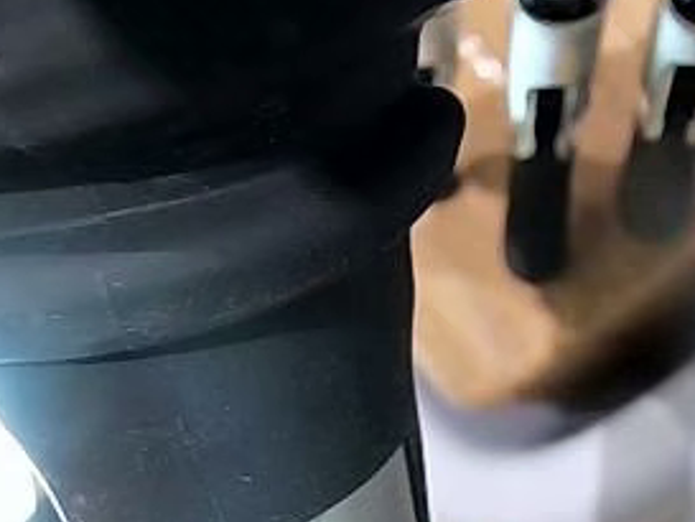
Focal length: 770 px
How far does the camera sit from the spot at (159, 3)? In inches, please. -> 2 inches
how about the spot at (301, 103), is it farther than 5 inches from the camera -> no
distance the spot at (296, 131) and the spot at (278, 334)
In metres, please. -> 0.02 metres
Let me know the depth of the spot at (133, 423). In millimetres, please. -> 73 millimetres
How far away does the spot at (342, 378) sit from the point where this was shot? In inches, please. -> 3 inches
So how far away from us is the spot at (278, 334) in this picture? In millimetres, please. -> 70 millimetres
